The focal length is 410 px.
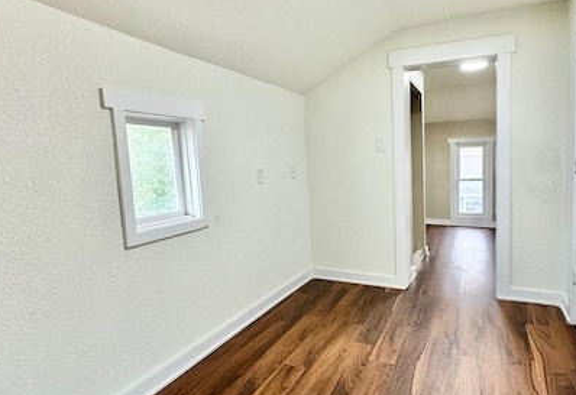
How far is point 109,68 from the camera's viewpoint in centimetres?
184

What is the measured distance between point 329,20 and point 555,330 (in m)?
2.37

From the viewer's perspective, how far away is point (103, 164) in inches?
70.6

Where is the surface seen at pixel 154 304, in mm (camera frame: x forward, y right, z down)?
(2007, -638, 526)

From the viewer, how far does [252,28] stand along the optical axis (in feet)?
7.62

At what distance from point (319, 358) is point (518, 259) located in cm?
170

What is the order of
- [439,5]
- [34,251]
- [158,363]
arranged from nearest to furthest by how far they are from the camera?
[34,251]
[158,363]
[439,5]

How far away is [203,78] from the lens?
2.40 meters

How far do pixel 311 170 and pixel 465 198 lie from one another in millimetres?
3980

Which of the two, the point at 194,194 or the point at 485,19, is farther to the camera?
the point at 485,19

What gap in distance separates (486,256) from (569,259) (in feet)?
5.63

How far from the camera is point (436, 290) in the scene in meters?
3.18

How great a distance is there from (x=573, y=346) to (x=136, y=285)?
234 centimetres

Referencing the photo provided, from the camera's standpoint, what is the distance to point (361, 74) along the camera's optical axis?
3.27 metres

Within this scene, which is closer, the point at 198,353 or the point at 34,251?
the point at 34,251

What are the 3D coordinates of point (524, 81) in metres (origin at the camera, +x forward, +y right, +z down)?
(2.72, 1.63, -0.79)

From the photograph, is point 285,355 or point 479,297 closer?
point 285,355

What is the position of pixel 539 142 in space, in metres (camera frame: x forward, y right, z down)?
(2.70, 1.74, -0.38)

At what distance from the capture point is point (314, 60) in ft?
9.85

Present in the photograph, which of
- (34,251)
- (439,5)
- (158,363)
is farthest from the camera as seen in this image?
(439,5)

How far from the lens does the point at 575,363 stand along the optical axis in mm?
1911

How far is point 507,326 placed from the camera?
2.42 metres

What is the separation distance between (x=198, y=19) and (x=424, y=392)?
206 centimetres
